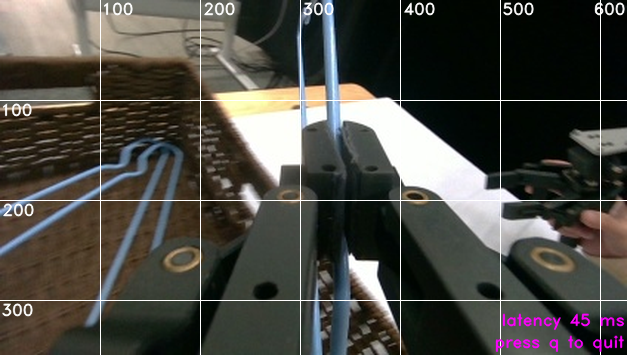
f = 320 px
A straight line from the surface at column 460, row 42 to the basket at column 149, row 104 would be 1.244 meters long.
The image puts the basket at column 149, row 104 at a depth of 0.348 meters.
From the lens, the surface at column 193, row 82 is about 0.335 meters away.
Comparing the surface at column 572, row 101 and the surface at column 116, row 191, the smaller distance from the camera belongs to the surface at column 116, row 191.
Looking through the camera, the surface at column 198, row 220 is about 0.338 meters away.
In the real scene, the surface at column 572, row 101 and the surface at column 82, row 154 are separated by 1.290 meters, point to point.
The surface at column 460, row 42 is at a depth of 1.236 meters.
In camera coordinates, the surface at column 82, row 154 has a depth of 0.341 meters.
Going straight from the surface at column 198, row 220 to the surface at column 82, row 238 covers 0.102 meters.
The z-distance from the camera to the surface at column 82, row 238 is 0.283 meters.
